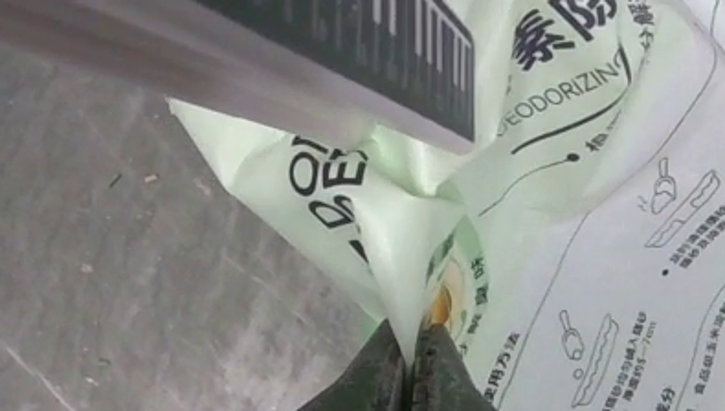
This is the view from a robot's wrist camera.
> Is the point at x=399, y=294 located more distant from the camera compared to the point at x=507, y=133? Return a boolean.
false
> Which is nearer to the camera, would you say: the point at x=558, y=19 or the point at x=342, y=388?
the point at x=342, y=388
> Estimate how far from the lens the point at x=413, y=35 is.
92 mm
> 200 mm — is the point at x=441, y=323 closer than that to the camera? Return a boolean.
true
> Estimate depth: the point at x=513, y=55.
139 mm
